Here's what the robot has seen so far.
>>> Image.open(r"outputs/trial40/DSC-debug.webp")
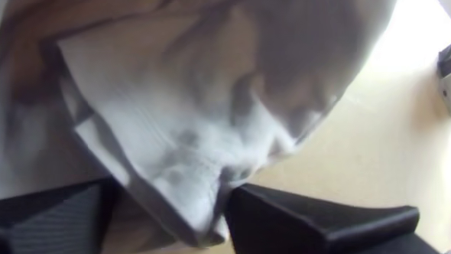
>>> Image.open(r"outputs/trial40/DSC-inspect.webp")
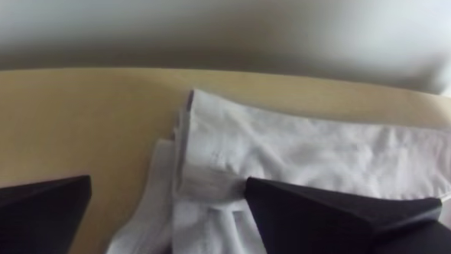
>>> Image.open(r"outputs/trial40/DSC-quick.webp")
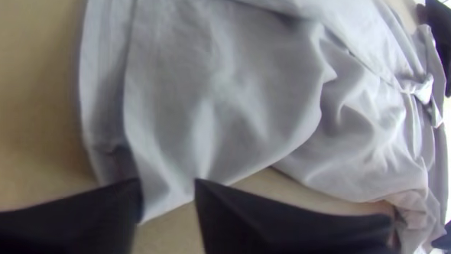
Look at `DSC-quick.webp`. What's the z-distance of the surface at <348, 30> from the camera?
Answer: 9.2in
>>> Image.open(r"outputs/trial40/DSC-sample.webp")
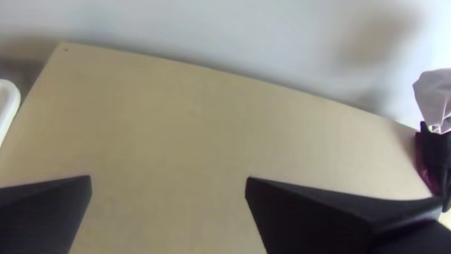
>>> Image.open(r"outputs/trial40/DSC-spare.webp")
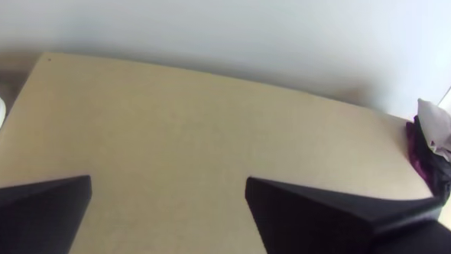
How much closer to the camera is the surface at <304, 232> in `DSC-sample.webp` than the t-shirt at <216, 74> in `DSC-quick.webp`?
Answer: 3.4in
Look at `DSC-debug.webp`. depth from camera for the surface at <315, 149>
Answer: 5.9in
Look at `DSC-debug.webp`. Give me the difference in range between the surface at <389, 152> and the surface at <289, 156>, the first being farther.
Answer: 1.2in
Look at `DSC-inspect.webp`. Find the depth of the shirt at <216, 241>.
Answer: 4.8in
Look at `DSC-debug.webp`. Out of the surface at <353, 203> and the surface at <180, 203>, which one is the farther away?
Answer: the surface at <353, 203>
